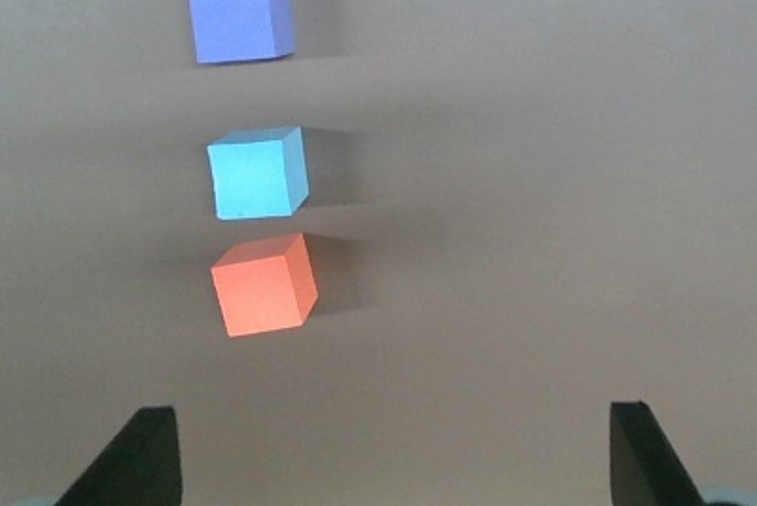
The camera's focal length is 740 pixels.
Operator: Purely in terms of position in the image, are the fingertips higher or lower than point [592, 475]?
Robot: higher
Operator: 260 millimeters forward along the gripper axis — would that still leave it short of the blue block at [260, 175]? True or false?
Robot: true
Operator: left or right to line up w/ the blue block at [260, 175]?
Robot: left
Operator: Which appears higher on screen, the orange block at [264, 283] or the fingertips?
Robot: the orange block at [264, 283]
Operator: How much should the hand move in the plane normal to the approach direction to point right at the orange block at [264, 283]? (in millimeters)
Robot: 127 millimeters to the left, then 93 millimeters down
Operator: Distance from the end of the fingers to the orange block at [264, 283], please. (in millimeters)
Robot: around 436 millimeters
